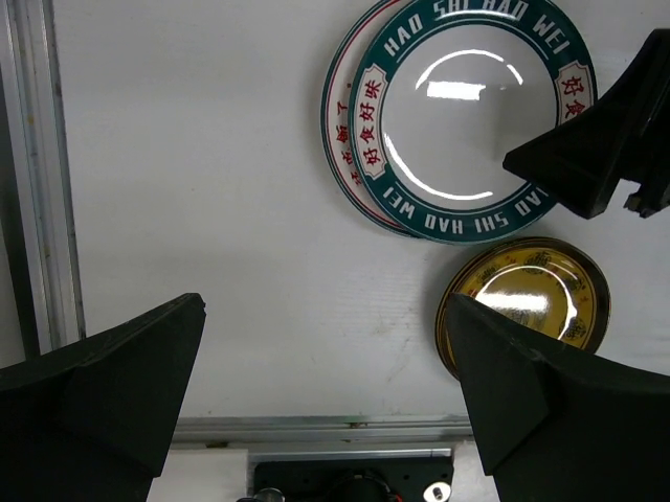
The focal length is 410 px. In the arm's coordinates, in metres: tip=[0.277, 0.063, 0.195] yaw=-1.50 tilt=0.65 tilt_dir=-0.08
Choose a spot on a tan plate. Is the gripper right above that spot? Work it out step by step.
Tan plate: pixel (538, 281)
Going straight down, the gripper lands at: (305, 221)
Offset right in the image: about 0.199 m
Offset up in the image: about -0.056 m
Image right, in the arm's axes = (cos(yaw), sin(yaw)) = (cos(-1.50), sin(-1.50)) = (0.071, -0.997)
Image up, in the arm's axes = (-sin(yaw), cos(yaw)) = (0.997, 0.071)
Move = offset right * image right + offset up * image up = 0.199 * (0.071, -0.997) + (-0.056) * (0.997, 0.071) = (-0.042, -0.202) m
New position = tip + move = (0.277, 0.063) + (-0.042, -0.202) = (0.235, -0.139) m
Length of the move = sqrt((-0.042)^2 + (-0.202)^2) = 0.206 m
Lined up (within 0.02 m)? 0.206 >= 0.02, so no
